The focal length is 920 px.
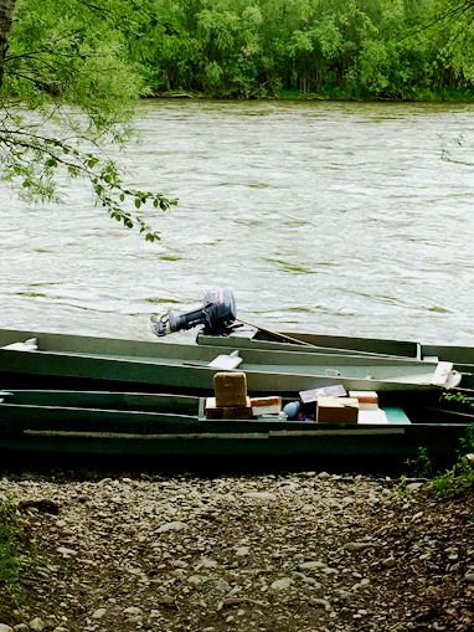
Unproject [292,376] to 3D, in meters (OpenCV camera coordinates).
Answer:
(0.52, 0.56, 8.78)

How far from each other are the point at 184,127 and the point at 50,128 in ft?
23.7

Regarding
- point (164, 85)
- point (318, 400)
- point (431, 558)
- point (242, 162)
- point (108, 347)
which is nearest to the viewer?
point (431, 558)

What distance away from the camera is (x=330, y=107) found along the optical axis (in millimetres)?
43063

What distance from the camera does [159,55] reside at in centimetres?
646

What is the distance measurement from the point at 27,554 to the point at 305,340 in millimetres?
5387

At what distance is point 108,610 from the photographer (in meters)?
4.67

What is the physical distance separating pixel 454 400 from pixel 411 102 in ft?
126

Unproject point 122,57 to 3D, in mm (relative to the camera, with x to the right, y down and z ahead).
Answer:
(-912, -2044, 7196)

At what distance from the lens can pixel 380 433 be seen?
7.33 m

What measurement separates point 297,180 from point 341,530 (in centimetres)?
1959

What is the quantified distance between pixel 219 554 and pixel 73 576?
0.89m

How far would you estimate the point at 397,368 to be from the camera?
9055mm

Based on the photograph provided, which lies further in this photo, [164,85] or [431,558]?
[164,85]

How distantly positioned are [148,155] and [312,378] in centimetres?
1951

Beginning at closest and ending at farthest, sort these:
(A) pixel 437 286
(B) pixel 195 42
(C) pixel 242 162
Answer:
1. (B) pixel 195 42
2. (A) pixel 437 286
3. (C) pixel 242 162

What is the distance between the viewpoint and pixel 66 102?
665cm

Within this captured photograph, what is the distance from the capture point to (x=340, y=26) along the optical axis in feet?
142

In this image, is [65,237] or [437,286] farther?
[65,237]

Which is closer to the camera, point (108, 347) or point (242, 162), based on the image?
point (108, 347)

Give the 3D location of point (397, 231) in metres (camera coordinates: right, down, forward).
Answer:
(3.43, -1.80, 19.51)

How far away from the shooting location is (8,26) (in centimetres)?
558

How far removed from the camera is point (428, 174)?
25728 mm
